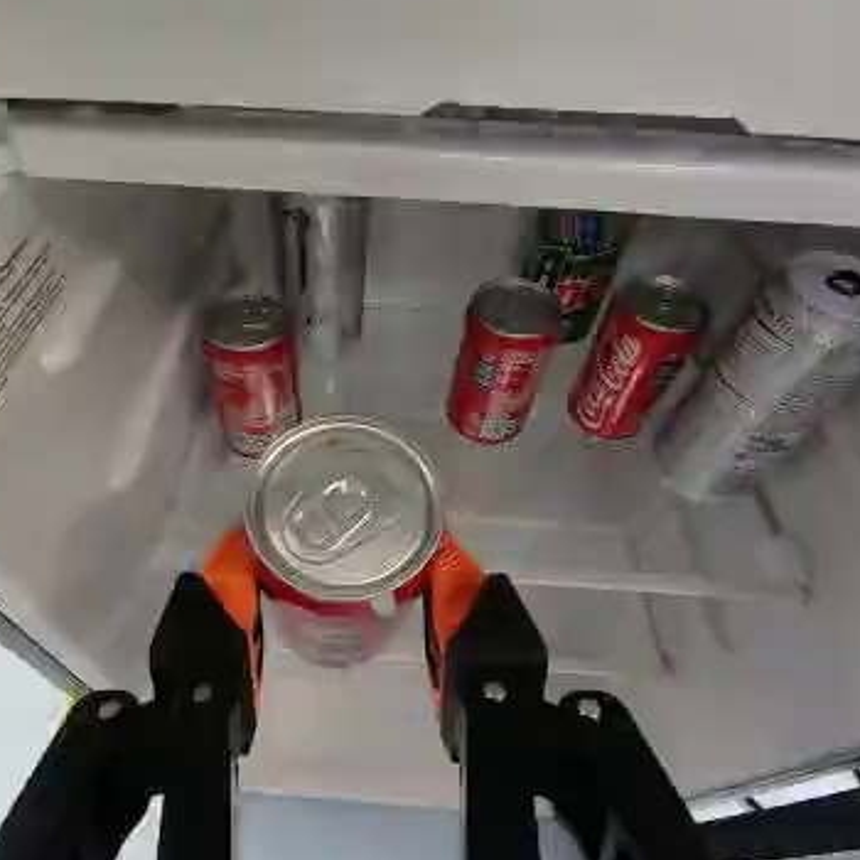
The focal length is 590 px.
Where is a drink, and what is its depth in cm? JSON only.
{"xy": [249, 345], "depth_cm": 34.4}
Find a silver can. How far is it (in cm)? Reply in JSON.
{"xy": [826, 315], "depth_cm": 27.3}
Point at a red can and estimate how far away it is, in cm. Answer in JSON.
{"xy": [652, 323], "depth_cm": 34.8}
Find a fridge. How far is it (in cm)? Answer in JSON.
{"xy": [67, 57], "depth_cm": 14.8}
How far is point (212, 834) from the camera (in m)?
0.099
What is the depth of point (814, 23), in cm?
12.6
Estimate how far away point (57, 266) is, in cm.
22.7
